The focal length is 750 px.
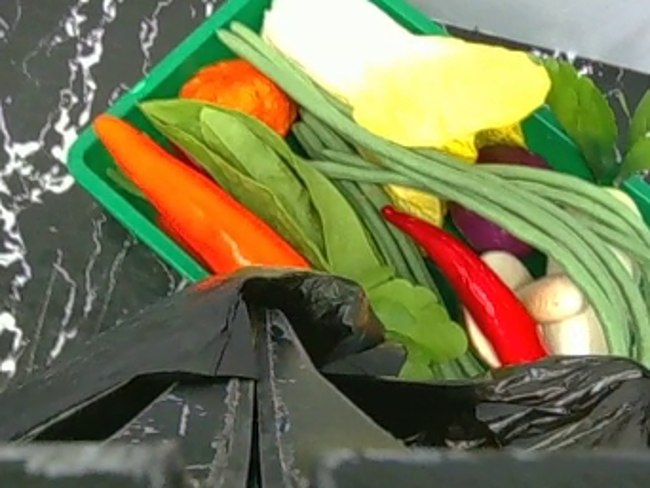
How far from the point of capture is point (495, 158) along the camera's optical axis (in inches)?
19.41

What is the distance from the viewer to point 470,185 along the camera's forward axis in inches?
17.77

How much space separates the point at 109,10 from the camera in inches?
22.39

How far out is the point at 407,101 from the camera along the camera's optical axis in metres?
0.46

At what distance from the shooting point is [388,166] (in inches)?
18.47

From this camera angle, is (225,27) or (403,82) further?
(225,27)

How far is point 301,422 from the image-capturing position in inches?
3.55

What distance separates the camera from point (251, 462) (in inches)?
3.20

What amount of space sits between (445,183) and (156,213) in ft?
0.60

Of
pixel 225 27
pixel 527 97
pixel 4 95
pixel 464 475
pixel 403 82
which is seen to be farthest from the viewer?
pixel 4 95

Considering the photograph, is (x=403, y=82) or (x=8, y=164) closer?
(x=403, y=82)

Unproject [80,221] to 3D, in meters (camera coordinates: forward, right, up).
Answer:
(0.517, -0.174, 0.016)

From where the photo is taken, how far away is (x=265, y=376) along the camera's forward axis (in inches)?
4.19

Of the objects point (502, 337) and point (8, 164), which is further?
point (8, 164)

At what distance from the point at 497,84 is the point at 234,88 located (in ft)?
0.53

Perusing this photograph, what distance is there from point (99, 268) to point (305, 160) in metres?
0.16

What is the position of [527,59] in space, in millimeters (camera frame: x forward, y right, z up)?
(474, 126, 115)

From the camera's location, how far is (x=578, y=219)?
460mm

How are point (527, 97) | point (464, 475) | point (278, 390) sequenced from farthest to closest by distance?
point (527, 97), point (278, 390), point (464, 475)

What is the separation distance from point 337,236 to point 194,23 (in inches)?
8.99

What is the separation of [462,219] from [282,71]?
0.504 feet

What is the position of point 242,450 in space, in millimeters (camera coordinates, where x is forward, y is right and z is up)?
(82, -9, -23)

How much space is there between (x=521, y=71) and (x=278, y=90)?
0.15 metres
